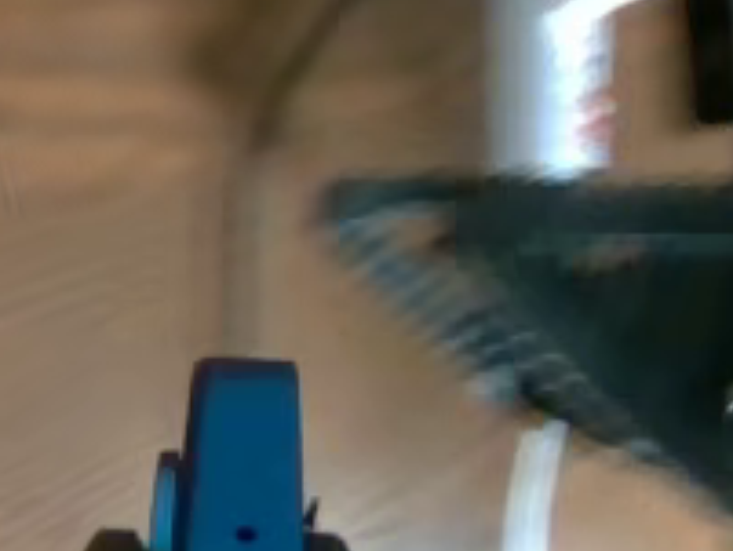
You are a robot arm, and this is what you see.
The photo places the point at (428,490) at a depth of 54 cm.
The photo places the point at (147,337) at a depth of 36 cm.
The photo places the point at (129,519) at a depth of 36 cm.
